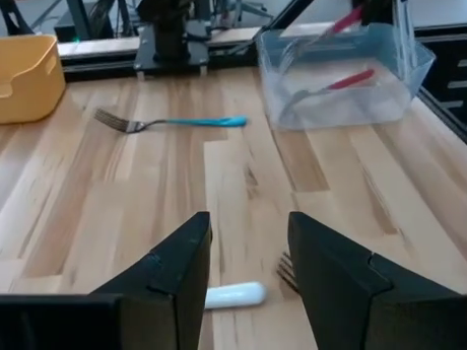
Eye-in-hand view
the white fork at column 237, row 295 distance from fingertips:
17 cm
